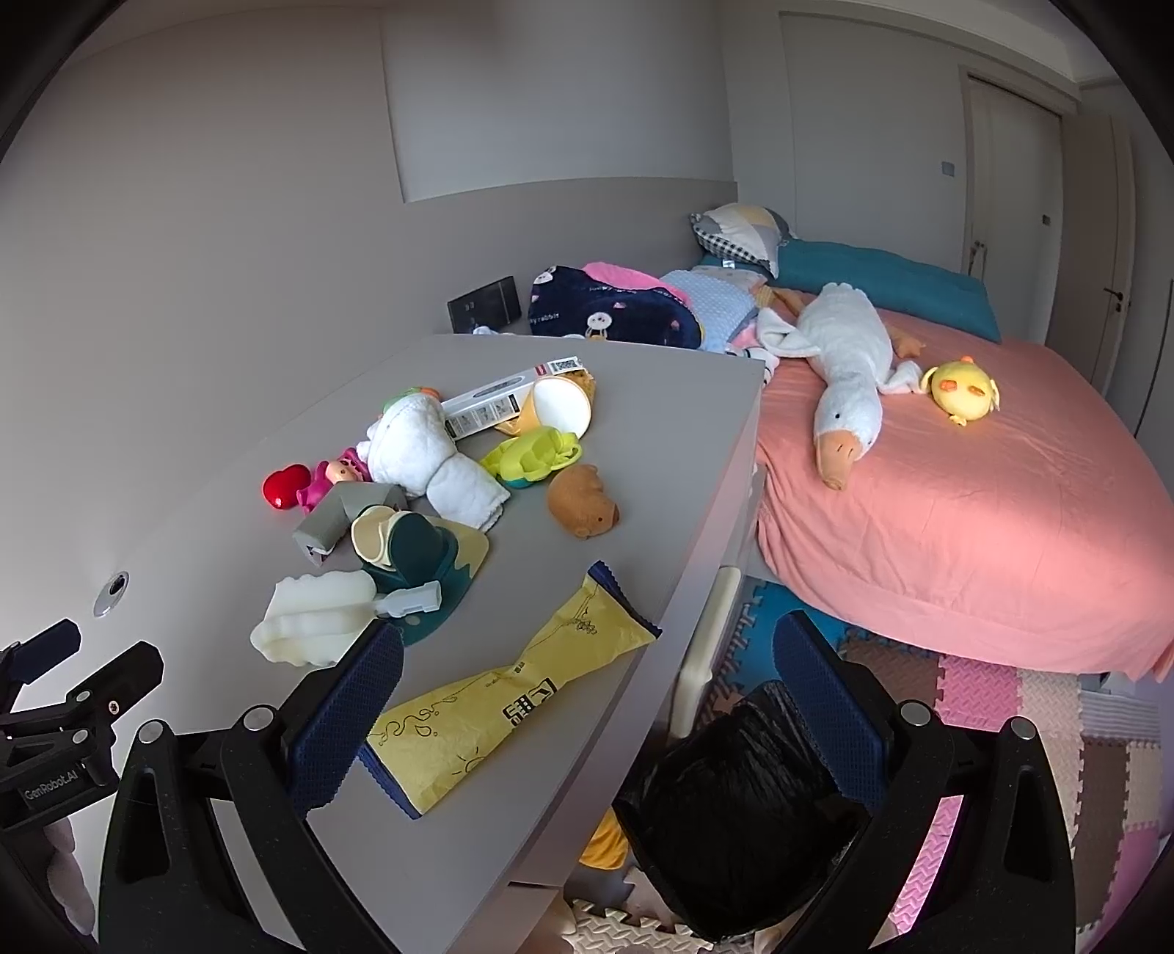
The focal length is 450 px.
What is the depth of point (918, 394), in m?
0.909
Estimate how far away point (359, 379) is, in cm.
54.1
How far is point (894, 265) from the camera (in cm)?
140.3
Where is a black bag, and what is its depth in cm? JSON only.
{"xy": [735, 823], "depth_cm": 62.0}
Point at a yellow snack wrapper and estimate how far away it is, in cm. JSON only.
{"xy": [425, 743], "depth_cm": 15.1}
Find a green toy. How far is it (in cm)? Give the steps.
Pixel: (527, 459)
Endpoints: (493, 475), (573, 435)
Size in pixels = √((573 - 493)² + (475 - 435)²) = 89 px
True size ≈ 6.2 cm
Distance = focal length × true size / size in pixels = 450 × 6.2 / 89 = 31.3 cm
